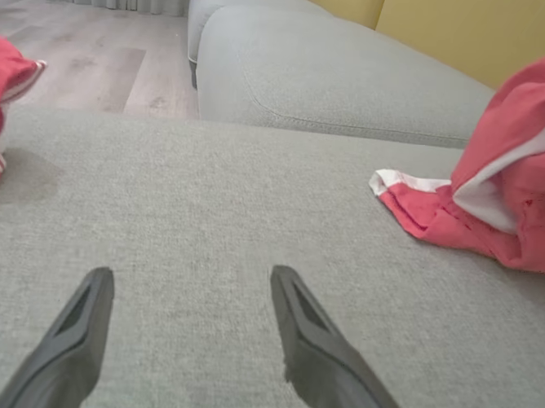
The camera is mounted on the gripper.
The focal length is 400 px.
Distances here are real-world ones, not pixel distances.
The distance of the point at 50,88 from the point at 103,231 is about 150.6 cm.
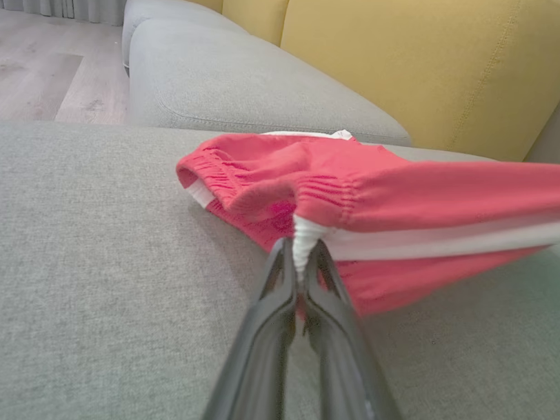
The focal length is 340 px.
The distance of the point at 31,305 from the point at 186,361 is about 7.5 cm.
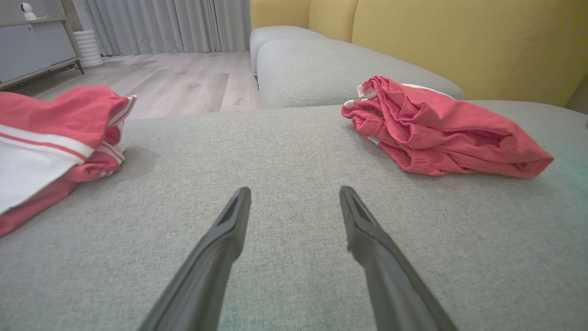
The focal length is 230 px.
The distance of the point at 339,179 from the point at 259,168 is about 7.6 cm.
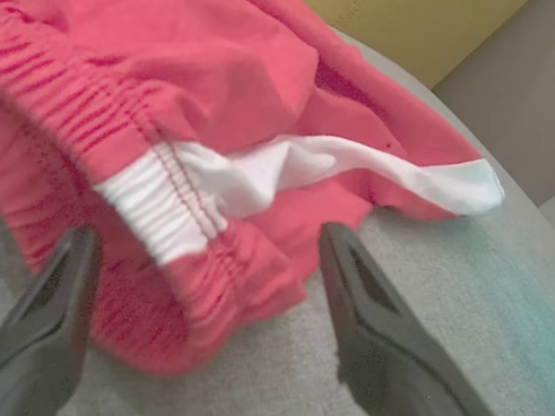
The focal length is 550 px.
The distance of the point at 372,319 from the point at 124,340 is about 6.6 cm.
